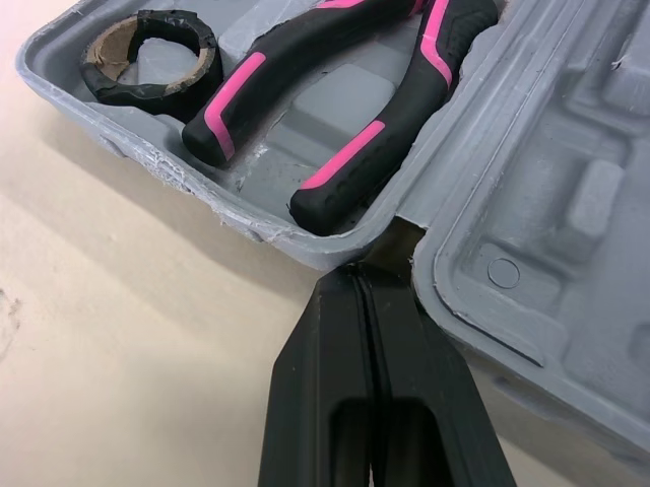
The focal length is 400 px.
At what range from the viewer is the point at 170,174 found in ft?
0.324

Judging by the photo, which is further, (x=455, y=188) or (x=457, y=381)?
(x=455, y=188)

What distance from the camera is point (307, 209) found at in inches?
3.64

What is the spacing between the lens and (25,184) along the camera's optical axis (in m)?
0.120

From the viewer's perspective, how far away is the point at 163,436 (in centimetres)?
9.0

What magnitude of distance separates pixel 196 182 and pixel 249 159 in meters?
0.022

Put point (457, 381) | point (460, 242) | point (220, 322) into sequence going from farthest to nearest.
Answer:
point (220, 322)
point (460, 242)
point (457, 381)

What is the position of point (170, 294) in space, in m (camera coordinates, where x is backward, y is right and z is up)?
(-0.105, -0.040, -0.013)

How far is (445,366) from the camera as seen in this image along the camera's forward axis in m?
0.063

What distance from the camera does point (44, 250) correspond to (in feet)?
0.367

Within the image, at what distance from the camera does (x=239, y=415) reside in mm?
90

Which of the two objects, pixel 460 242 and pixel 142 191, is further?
pixel 142 191

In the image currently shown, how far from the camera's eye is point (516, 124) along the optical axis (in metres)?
0.096

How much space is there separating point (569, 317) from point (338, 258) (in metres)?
0.053

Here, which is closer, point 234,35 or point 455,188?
point 455,188

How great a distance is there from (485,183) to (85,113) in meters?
0.104

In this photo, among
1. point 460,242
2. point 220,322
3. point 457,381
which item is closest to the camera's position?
point 457,381

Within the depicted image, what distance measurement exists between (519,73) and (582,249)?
0.159 feet

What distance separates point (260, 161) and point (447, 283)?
6.3 cm

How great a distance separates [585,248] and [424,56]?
0.214ft

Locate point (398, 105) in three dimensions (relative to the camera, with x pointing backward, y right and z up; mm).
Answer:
(-103, 20, 36)

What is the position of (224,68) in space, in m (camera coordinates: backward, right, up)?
(-0.121, -0.030, 0.054)

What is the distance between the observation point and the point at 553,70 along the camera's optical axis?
10.5 centimetres
